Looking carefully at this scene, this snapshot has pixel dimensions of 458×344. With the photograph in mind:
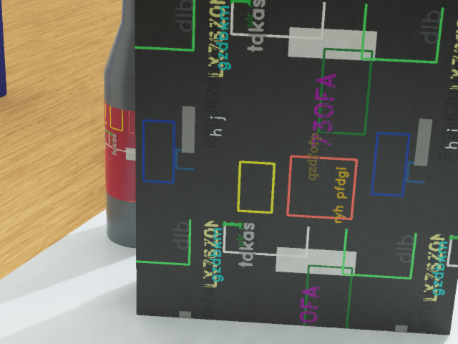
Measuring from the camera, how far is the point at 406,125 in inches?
23.16

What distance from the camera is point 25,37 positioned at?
164.62 inches

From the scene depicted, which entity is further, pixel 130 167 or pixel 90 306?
pixel 130 167

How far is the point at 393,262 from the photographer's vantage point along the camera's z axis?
2.049ft

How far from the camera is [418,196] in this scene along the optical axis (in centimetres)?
60.6

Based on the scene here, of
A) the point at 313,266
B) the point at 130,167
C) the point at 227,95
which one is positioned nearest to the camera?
the point at 227,95

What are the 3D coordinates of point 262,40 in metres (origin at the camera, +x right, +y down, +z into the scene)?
(0.020, -0.080, 0.574)

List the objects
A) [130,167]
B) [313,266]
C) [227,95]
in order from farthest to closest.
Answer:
[130,167] → [313,266] → [227,95]

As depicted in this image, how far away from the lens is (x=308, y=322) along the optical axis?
0.65 metres

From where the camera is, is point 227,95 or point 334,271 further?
point 334,271

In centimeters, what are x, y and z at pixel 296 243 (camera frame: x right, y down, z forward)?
(4.5, 4.7, 62.4)

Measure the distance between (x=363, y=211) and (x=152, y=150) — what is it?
0.468 feet

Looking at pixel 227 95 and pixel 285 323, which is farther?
pixel 285 323

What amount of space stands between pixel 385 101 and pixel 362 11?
58 millimetres

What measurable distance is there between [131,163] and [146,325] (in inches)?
5.44

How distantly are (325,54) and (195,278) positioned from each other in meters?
0.18

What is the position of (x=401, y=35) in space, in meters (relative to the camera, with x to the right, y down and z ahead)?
(0.104, -0.082, 0.567)

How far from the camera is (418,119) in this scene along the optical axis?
58.6 cm

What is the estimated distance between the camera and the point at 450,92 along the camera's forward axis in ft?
1.90

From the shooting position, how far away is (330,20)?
56.7 cm

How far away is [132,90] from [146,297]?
0.16 meters

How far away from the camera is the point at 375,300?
636 mm

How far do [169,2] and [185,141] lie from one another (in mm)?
90
